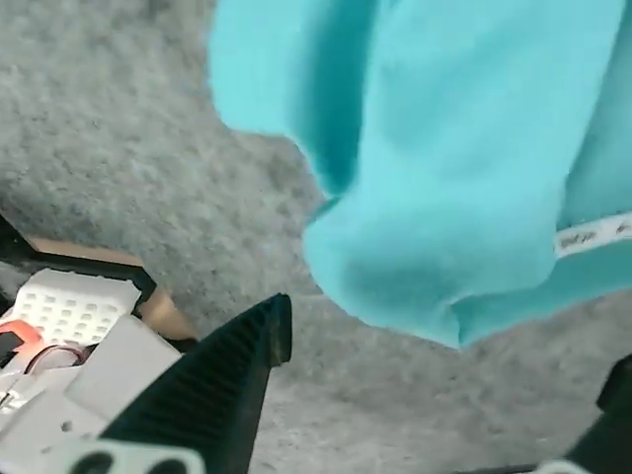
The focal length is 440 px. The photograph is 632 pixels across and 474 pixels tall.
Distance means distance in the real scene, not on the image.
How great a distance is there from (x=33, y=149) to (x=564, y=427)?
0.971 ft

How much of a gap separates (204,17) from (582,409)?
0.252 metres

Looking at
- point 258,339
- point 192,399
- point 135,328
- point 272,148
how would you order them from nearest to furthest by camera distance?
point 192,399 < point 258,339 < point 272,148 < point 135,328

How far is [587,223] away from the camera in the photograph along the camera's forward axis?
0.169m

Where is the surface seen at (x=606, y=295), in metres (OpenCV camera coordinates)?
(0.120, 0.025, 0.190)

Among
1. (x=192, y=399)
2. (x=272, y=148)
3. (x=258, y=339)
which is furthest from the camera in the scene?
(x=272, y=148)

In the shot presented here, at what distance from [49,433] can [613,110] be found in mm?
247

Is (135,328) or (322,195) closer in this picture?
(322,195)

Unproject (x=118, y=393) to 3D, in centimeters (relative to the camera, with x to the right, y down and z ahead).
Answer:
(-9.8, 7.4, 21.2)

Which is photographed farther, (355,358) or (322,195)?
(355,358)

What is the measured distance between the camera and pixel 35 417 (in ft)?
0.613

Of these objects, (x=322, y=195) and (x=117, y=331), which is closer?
(x=322, y=195)

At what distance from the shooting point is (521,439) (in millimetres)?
252

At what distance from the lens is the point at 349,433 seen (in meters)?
0.274

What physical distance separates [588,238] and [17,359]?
0.916 feet

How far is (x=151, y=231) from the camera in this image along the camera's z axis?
0.210m

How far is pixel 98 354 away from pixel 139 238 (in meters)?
0.061

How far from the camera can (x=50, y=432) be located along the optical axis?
7.32 inches

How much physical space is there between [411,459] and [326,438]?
0.054 m

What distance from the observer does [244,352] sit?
0.105 m

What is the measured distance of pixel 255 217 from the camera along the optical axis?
0.643 feet

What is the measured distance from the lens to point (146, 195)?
0.199 metres

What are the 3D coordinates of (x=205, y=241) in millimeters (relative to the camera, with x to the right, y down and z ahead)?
(-56, 2, 208)
